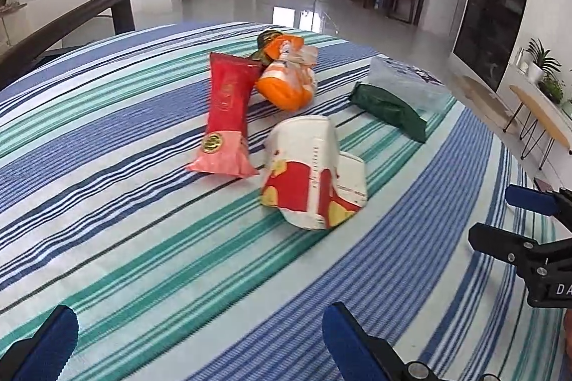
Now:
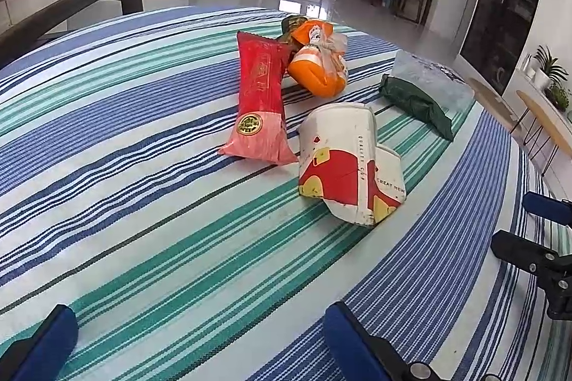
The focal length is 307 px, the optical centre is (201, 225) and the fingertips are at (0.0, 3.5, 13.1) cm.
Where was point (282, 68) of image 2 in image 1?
[249, 86]
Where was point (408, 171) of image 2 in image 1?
[373, 176]
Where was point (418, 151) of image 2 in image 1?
[385, 155]
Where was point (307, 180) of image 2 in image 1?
[266, 191]
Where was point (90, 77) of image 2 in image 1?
[79, 101]
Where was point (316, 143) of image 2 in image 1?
[275, 156]
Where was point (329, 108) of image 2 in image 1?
[289, 122]
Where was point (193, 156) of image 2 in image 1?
[166, 174]
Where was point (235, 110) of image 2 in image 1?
[205, 129]
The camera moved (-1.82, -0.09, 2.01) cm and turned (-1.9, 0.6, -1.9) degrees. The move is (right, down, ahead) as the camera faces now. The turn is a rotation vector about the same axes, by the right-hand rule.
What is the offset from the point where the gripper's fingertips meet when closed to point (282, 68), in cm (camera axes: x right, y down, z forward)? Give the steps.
In image 1: (249, 86)
Lens distortion: too large to triangulate
Depth by eye ~ 17.7 cm
Right of the camera ~ 5.3 cm
Down from the camera ~ -10.3 cm
Offset = (right, down, depth) - fingertips = (5.3, -10.3, 17.7) - (0.0, 3.5, 13.1) = (5.3, -13.8, 4.6) cm
Is that point where the fingertips would close? no
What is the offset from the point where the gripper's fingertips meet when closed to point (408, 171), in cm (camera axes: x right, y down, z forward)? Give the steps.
In image 1: (373, 176)
Lens distortion: too large to triangulate
Depth by eye ~ 16.5 cm
Right of the camera ~ 13.6 cm
Down from the camera ~ -3.6 cm
Offset = (right, down, depth) - fingertips = (13.6, -3.6, 16.5) - (0.0, 3.5, 13.1) = (13.6, -7.1, 3.4) cm
Is that point where the fingertips would close? no
